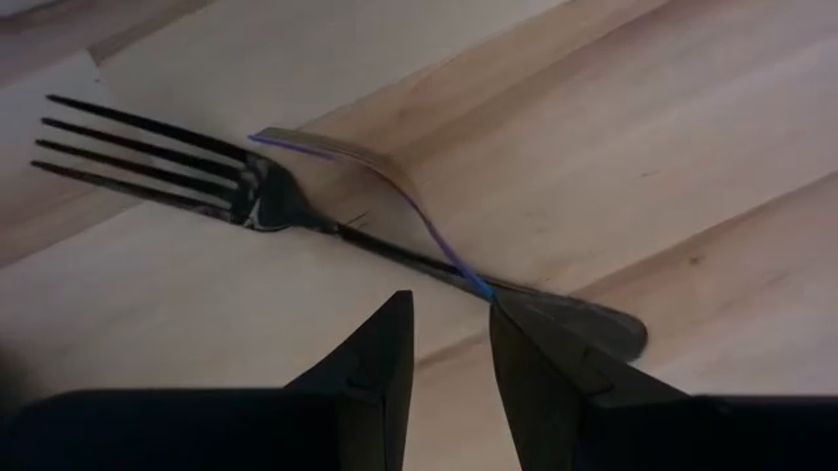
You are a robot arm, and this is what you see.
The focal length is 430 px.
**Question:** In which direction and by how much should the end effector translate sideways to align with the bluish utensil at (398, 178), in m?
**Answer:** Left by 0.018 m.

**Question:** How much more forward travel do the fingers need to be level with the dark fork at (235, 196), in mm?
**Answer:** ~36 mm.

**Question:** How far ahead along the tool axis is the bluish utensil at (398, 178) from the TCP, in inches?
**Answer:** ~1.8 in.

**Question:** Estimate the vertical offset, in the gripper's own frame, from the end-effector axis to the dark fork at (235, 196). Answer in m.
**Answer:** Up by 0.022 m.

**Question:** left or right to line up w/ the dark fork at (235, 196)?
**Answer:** Left.

